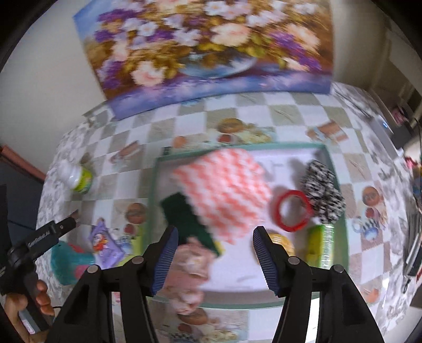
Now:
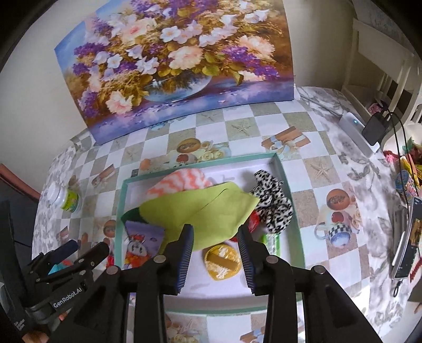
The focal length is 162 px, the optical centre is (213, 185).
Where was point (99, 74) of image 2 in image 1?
[127, 41]
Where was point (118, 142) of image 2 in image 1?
[142, 117]
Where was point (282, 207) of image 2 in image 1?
[334, 198]
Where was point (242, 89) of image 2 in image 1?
[285, 75]
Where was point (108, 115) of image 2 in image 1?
[133, 87]
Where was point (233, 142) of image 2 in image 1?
[278, 128]
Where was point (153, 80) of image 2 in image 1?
[192, 53]
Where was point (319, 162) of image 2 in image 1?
[356, 159]
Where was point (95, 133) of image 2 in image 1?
[115, 107]
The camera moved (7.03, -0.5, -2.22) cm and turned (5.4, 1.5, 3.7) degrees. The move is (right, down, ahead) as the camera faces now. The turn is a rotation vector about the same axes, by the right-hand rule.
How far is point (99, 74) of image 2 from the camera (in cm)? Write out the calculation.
In image 1: (127, 41)
Lens distortion: too large to triangulate
Depth ≈ 25.6 cm
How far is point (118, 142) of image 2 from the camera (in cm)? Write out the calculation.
In image 1: (142, 117)
Lens distortion: too large to triangulate
Depth ≈ 39.5 cm
